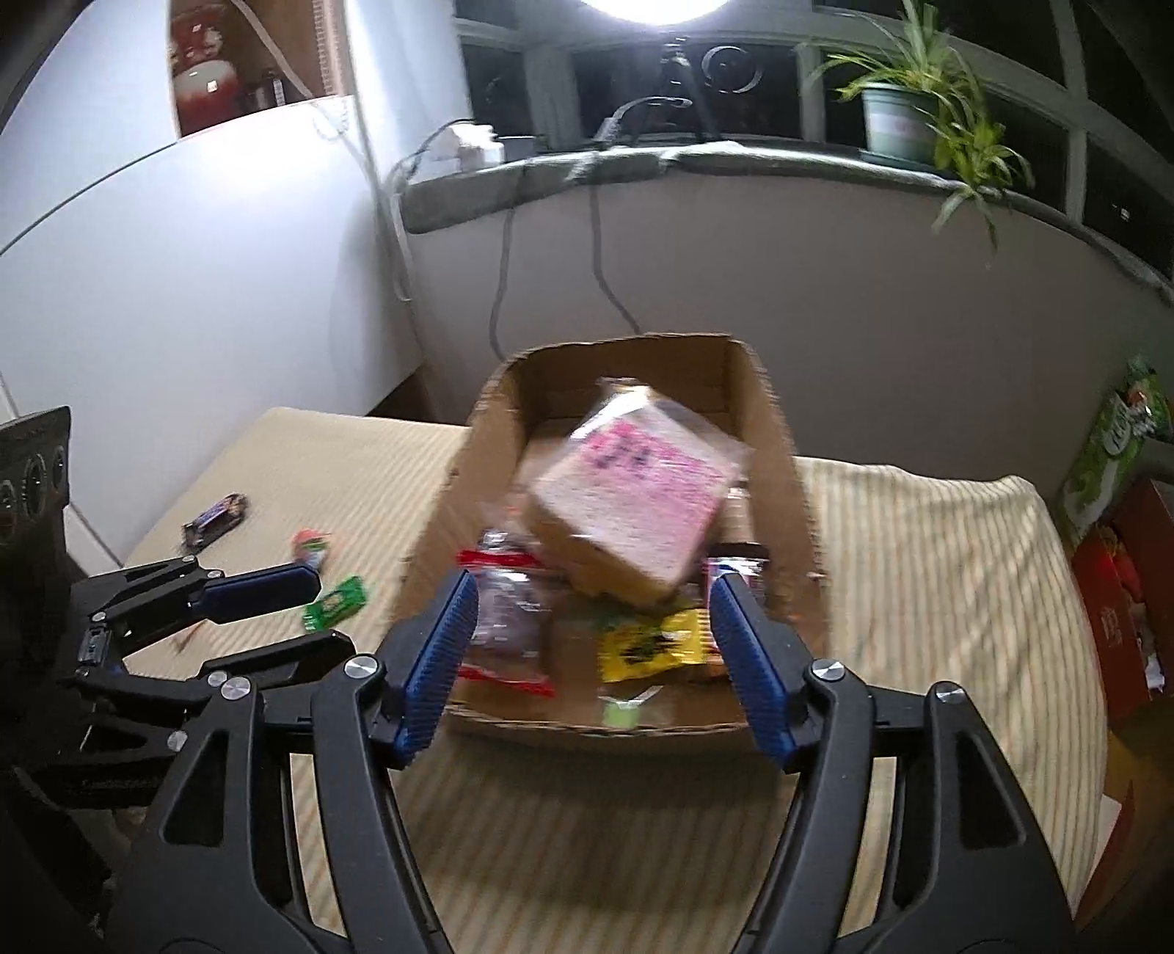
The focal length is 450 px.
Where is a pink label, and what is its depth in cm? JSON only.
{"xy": [635, 493], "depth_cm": 21.2}
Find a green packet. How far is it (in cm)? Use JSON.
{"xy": [334, 602], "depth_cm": 24.3}
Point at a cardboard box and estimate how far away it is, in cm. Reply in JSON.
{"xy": [624, 349], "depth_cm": 32.2}
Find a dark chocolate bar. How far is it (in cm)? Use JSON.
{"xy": [215, 519], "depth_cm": 30.5}
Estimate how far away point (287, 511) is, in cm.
32.3
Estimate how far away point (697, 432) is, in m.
0.24
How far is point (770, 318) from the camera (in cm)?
51.5
